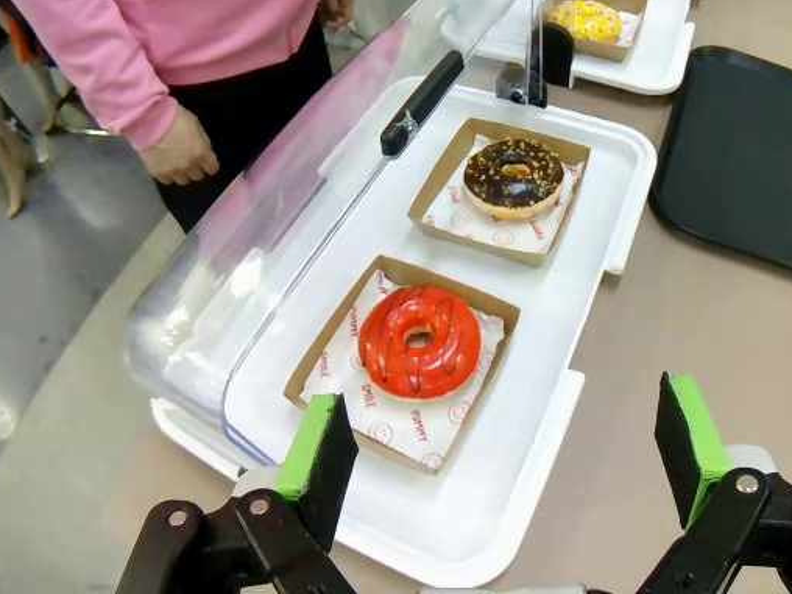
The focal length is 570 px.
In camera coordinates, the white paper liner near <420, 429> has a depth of 40.3 centimetres.
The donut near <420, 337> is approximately 9.0 centimetres in width.
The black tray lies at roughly 56.2 centimetres from the camera.
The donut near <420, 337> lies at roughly 42.7 centimetres from the camera.
